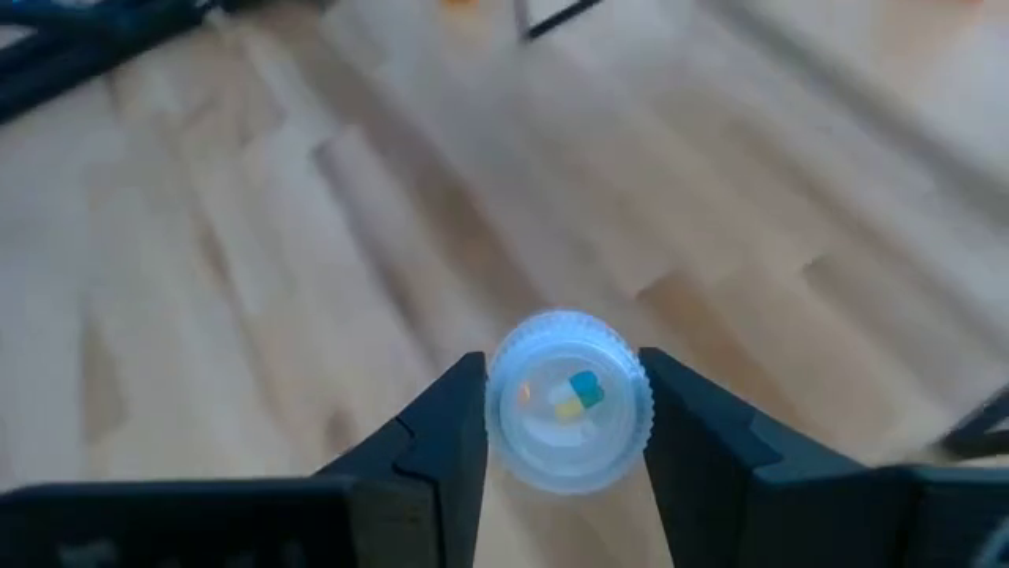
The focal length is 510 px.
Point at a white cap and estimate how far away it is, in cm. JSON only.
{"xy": [569, 392], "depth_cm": 9.8}
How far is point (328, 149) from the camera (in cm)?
40.0
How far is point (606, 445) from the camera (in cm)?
9.9
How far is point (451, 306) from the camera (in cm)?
33.1
